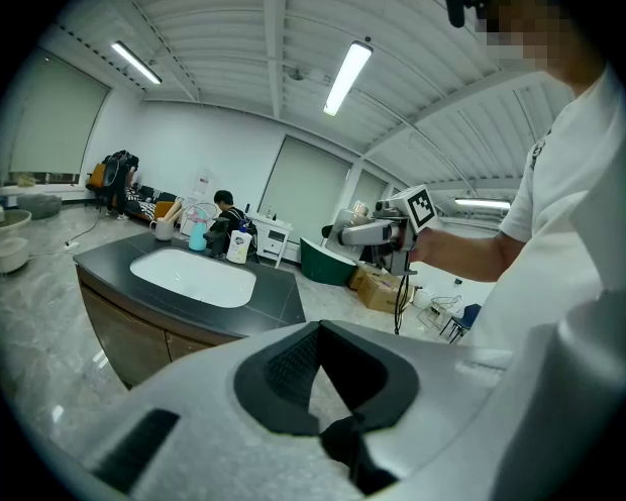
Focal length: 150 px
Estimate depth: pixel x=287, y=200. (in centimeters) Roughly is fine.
Roughly 313 centimeters from the viewpoint.
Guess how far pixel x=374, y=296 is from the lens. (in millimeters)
2468 millimeters or so.
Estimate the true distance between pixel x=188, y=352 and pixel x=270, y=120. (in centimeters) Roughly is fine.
Close to 381 centimeters.
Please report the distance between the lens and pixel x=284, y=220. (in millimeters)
Approximately 3213 millimeters.
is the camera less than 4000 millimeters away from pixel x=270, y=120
yes
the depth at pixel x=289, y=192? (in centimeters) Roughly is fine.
Approximately 309 centimeters.
